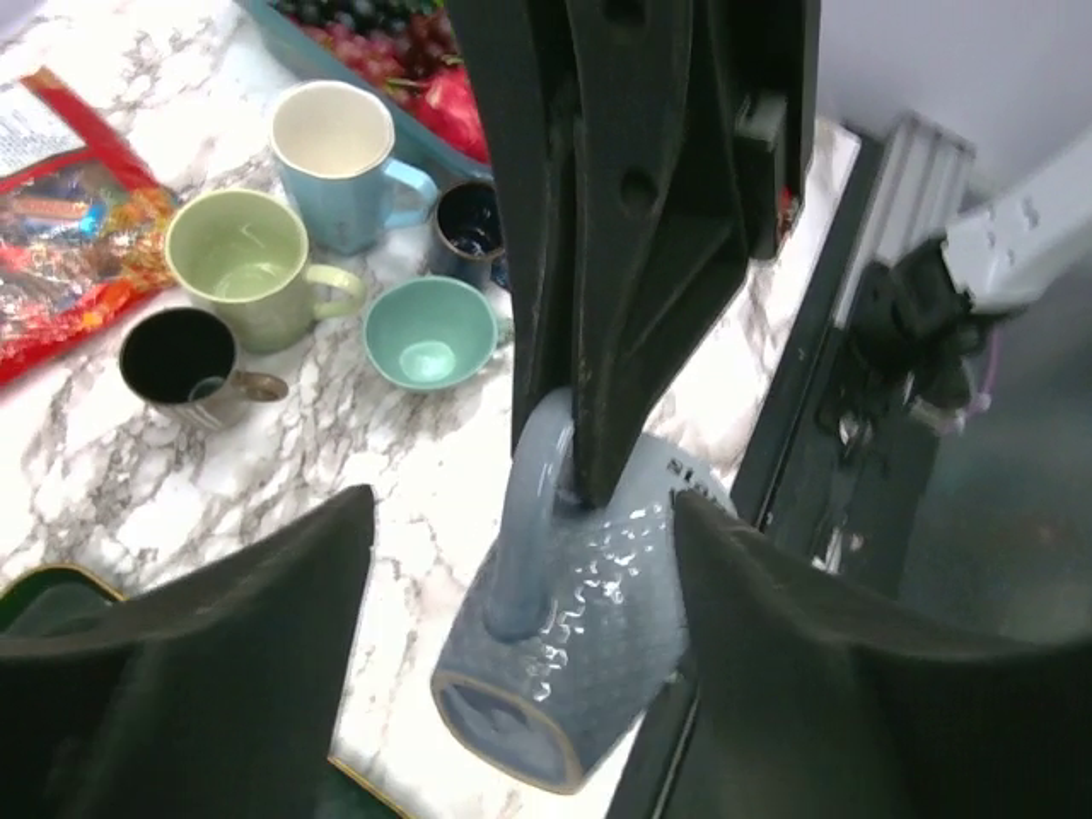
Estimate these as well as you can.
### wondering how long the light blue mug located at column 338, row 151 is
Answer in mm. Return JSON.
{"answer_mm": 119}

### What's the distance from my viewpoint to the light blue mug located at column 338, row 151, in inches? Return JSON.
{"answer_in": 19.7}

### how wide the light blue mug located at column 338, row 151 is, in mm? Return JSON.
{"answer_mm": 70}

